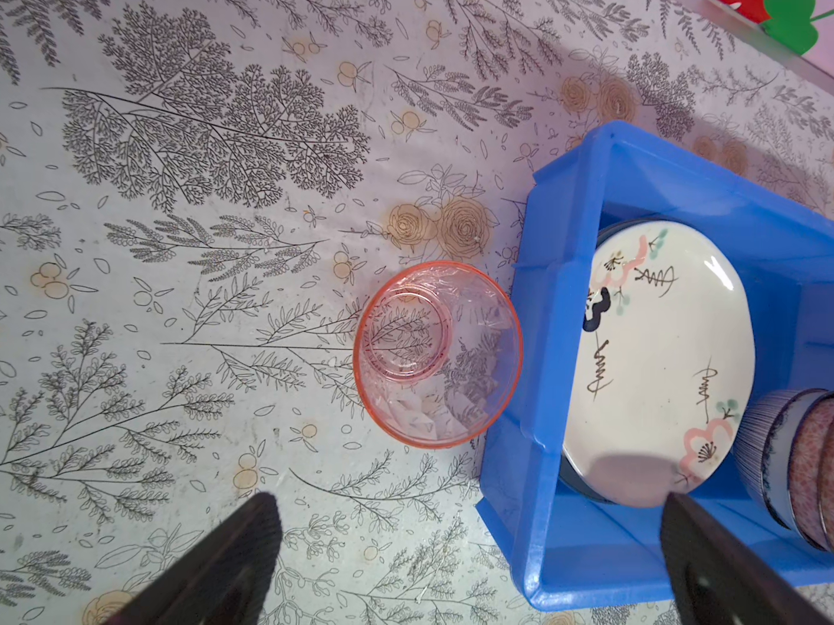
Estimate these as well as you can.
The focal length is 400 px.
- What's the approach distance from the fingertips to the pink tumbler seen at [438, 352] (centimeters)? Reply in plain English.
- Measured along the approach axis, the fingertips are short of the pink tumbler seen at [438, 352] by 17.0 centimeters.
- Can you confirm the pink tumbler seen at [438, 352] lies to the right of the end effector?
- no
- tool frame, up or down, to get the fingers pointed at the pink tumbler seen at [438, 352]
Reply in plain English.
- In the gripper's frame, the vertical direction toward the pink tumbler seen at [438, 352] is down.
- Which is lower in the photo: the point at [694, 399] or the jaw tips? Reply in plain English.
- In the photo, the jaw tips appear lower than the point at [694, 399].
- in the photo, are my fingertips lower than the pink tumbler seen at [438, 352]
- Yes.
